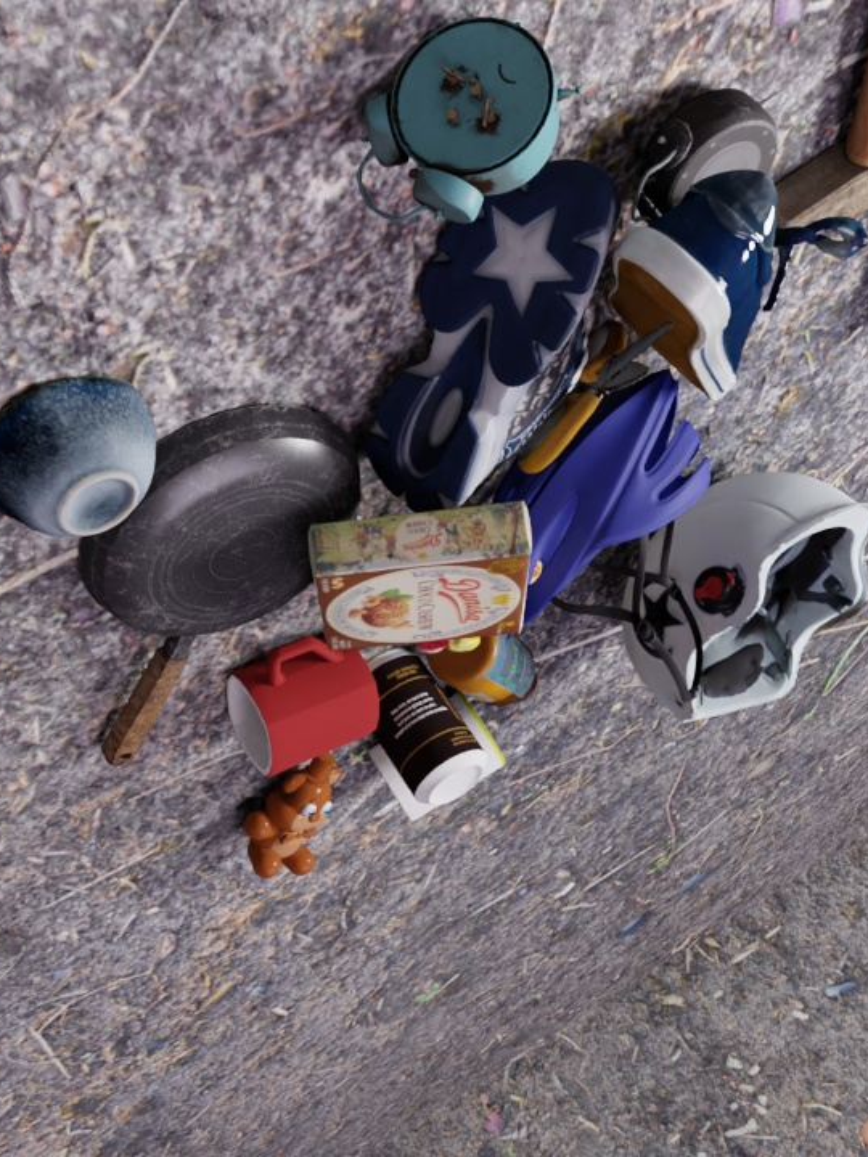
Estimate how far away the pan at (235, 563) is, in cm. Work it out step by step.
Edges: (103, 741), (359, 490)
Real size across the line of sight ~ 25.1 cm
Apparent size = sqrt((359 - 103)**2 + (741 - 490)**2) = 359 px
Focal length ~ 1470 px
Distance from the camera = focal length * real size / apparent size = 1470 * 25.1 / 359 = 102.8 cm
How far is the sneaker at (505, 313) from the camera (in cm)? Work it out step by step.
Edges: (559, 159), (436, 509)
Real size across the line of sight ~ 24.5 cm
Apparent size = sqrt((559 - 436)**2 + (509 - 159)**2) = 371 px
Distance from the camera = focal length * real size / apparent size = 1470 * 24.5 / 371 = 97.1 cm
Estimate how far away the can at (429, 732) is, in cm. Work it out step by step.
Edges: (368, 659), (462, 794)
Real size across the line of sight ~ 14.3 cm
Apparent size = sqrt((462 - 368)**2 + (794 - 659)**2) = 165 px
Distance from the camera = focal length * real size / apparent size = 1470 * 14.3 / 165 = 127.4 cm
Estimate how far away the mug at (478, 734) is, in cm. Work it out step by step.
Edges: (389, 789), (487, 725)
Real size across the line of sight ~ 11.2 cm
Apparent size = sqrt((487 - 389)**2 + (789 - 725)**2) = 117 px
Distance from the camera = focal length * real size / apparent size = 1470 * 11.2 / 117 = 140.7 cm
